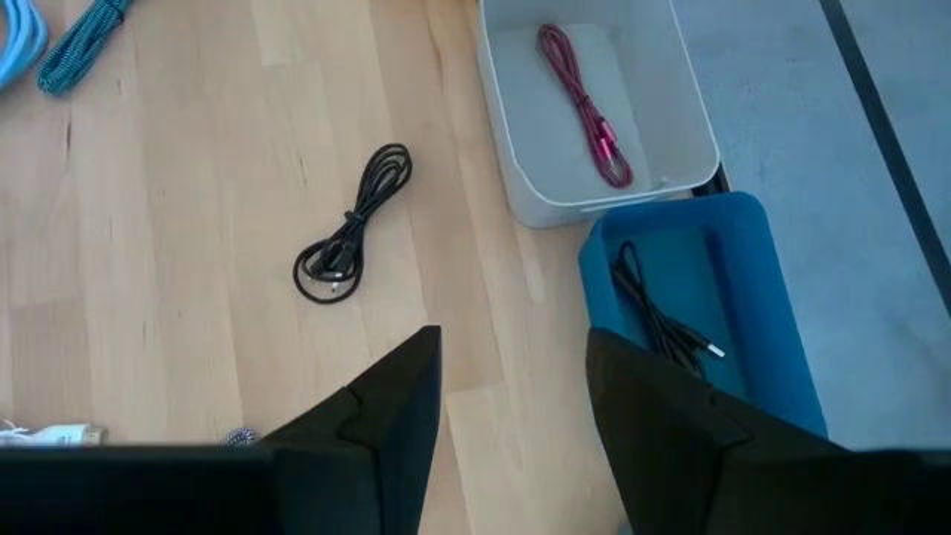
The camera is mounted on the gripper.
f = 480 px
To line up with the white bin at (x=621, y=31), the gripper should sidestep right.
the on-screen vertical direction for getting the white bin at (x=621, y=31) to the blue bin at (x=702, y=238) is down
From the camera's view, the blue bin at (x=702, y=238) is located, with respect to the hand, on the right.
